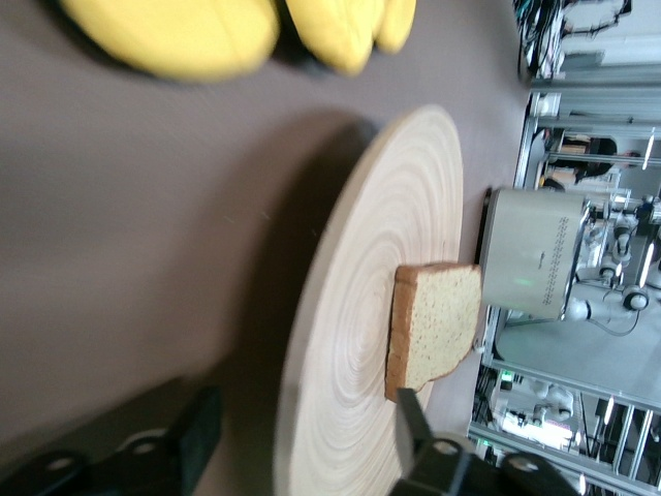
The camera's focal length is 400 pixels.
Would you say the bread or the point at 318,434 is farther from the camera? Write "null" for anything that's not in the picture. bread
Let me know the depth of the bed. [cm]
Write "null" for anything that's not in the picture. null
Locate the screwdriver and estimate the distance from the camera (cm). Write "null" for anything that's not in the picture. null
